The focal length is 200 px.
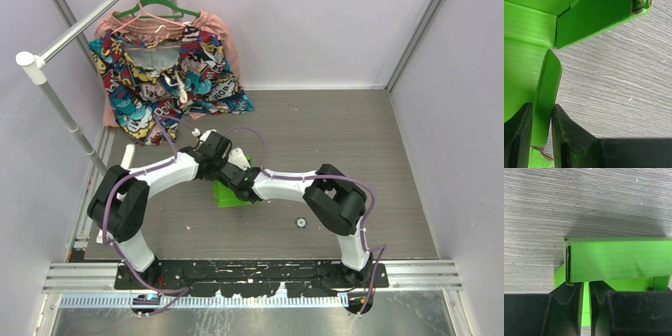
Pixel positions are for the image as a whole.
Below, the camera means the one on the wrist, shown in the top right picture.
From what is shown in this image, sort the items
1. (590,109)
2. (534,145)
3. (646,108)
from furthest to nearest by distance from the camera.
(646,108) → (590,109) → (534,145)

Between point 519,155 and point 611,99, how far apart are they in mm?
119

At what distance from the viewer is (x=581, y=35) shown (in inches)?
4.49

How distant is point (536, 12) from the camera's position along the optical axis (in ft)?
0.432

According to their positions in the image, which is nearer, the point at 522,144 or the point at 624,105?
the point at 522,144

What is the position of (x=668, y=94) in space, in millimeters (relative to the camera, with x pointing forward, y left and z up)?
(217, -78, -10)

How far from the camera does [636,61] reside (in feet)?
0.617

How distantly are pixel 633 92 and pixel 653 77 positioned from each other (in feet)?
0.082

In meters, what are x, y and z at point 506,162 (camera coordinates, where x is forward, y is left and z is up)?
(0.051, 0.022, -0.022)

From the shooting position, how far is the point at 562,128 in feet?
0.307

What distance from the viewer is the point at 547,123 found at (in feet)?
0.481

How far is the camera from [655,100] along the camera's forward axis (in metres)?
0.210

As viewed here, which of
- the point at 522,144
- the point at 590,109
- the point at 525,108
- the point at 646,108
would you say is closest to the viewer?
the point at 522,144

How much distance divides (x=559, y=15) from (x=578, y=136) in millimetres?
88

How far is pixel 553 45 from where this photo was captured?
0.143 m

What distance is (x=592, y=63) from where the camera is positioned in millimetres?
166

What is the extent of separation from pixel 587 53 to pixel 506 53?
2.54 inches

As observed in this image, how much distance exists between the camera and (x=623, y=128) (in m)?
0.198

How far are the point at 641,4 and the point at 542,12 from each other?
77 millimetres

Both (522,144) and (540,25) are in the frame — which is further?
(540,25)

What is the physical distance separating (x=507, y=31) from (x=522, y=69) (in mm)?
28

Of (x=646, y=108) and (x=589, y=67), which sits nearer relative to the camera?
(x=589, y=67)

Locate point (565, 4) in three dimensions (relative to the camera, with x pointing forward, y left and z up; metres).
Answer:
(0.121, 0.014, 0.049)
